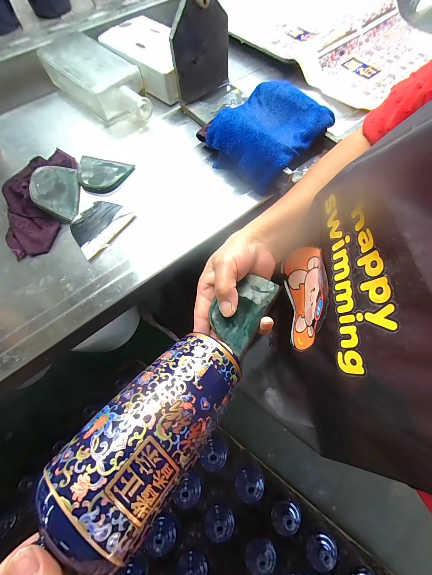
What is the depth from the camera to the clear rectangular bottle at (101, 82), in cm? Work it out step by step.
Edge pixels: (43, 46), (148, 120)
True size across the line of sight ≈ 21.3 cm
Size in the image = √((148 − 43)² + (120 − 46)²) = 128 px
Focal length ≈ 240 px
Depth = focal length × true size / size in the image = 240 × 21.3 / 128 = 39.9 cm
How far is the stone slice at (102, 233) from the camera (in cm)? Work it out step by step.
Edge pixels: (86, 259), (134, 212)
True size across the line of sight ≈ 8.8 cm
Size in the image = √((134 − 86)² + (259 − 212)²) = 67 px
Depth = focal length × true size / size in the image = 240 × 8.8 / 67 = 31.5 cm
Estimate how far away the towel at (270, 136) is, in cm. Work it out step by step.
Edge pixels: (213, 167), (296, 86)
True size across the line of sight ≈ 16.6 cm
Size in the image = √((296 − 213)² + (167 − 86)²) = 116 px
Depth = focal length × true size / size in the image = 240 × 16.6 / 116 = 34.3 cm
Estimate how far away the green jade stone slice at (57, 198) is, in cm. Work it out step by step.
Edge pixels: (63, 166), (63, 223)
True size across the line of sight ≈ 7.7 cm
Size in the image = 223 − 166 = 57 px
Depth = focal length × true size / size in the image = 240 × 7.7 / 57 = 32.4 cm
